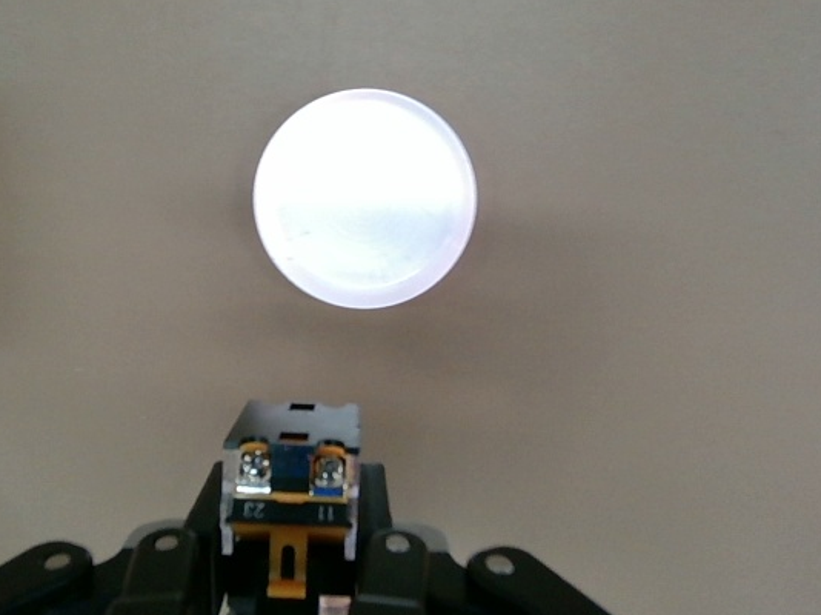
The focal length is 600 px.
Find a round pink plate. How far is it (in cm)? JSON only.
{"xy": [365, 200], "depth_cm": 51.3}
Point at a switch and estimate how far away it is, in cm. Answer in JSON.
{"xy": [291, 505], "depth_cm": 11.8}
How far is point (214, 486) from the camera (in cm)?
14.2
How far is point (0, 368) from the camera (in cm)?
58.7
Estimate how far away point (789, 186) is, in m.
0.491
